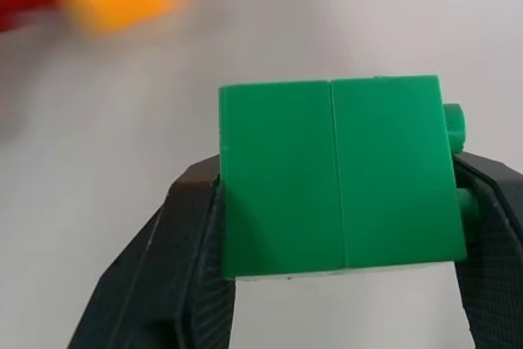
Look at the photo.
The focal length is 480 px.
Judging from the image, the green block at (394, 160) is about three centimetres long.
